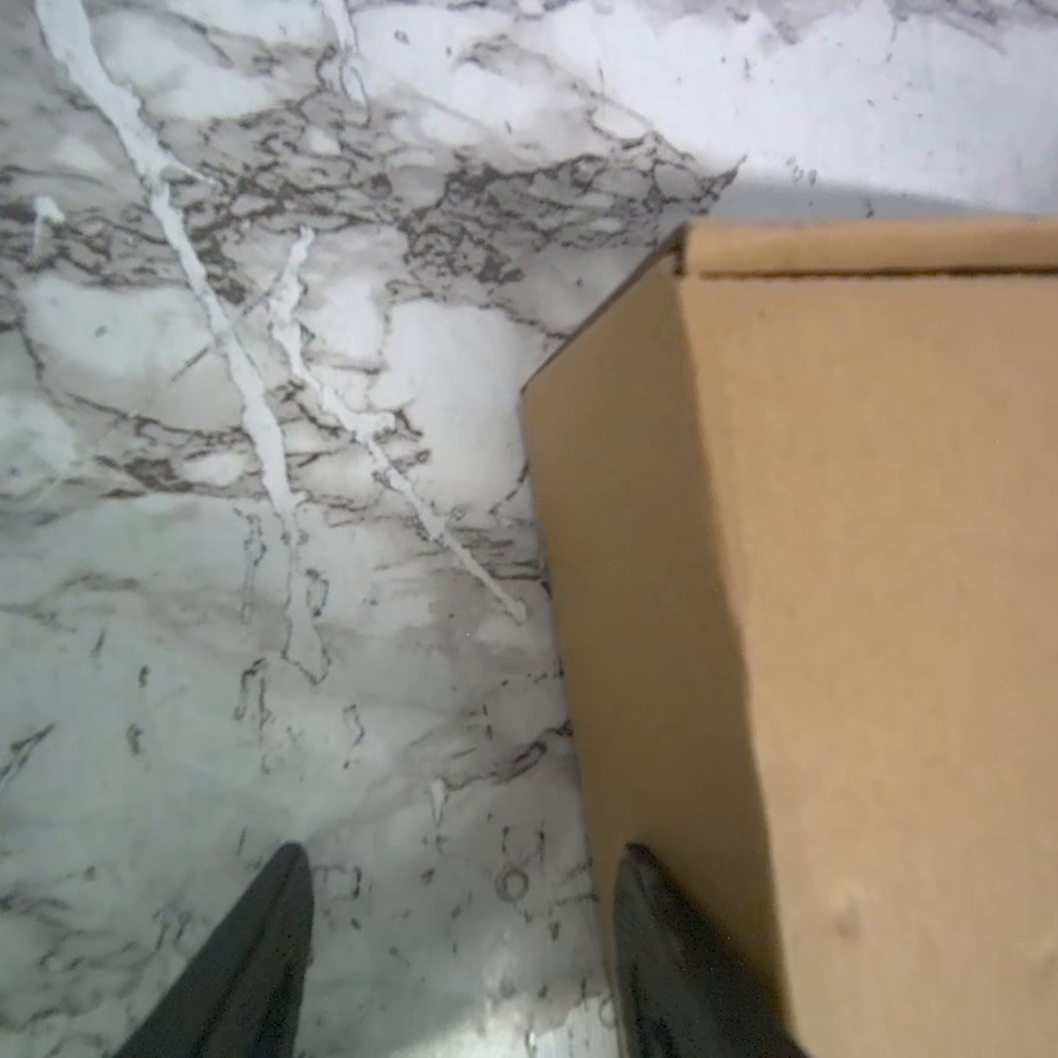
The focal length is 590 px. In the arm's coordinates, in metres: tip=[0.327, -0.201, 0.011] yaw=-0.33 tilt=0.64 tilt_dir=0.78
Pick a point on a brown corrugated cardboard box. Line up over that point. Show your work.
Brown corrugated cardboard box: pixel (906, 457)
Spot straight below the gripper: (431, 855)
Offset right in the image ≈ 0.049 m
Offset up in the image ≈ 0.059 m
Image right, in the arm's axes = (cos(yaw), sin(yaw)) = (cos(-0.33), sin(-0.33)) = (0.946, -0.324)
Image up, in the arm's axes = (-sin(yaw), cos(yaw)) = (0.324, 0.946)
Move = offset right × image right + offset up × image up = 0.049 × (0.946, -0.324) + 0.059 × (0.324, 0.946) = (0.065, 0.040) m
Goal = tip + move = (0.327, -0.201) + (0.065, 0.040) = (0.392, -0.161) m
Length of the move = √(0.065² + 0.040²) = 0.076 m
Lined up before the move (within 0.02 m)? 0.076 ≥ 0.02, so no
